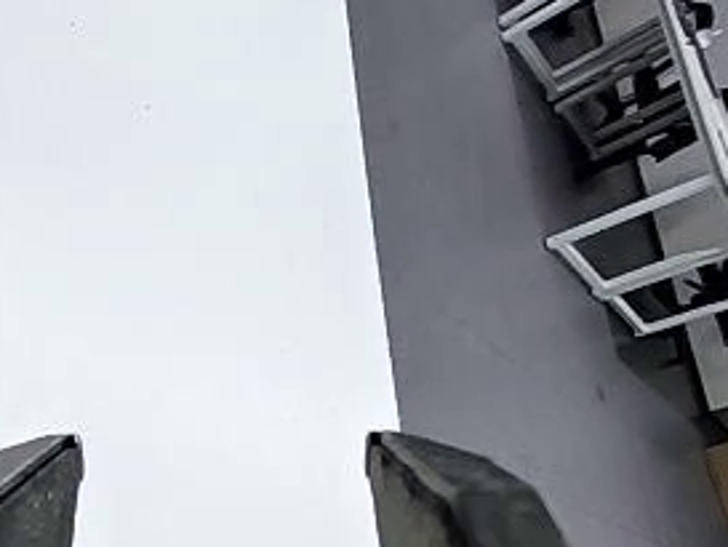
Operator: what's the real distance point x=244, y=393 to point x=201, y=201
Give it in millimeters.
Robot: I get 94 mm.
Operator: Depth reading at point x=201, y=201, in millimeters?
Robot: Around 376 mm.
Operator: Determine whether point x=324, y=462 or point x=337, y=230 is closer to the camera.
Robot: Point x=324, y=462 sits closer.
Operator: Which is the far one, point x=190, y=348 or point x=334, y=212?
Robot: Point x=334, y=212.
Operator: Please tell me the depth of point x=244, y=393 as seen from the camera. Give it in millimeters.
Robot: Roughly 343 mm from the viewpoint.
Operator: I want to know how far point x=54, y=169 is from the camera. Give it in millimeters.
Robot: Its depth is about 302 mm.
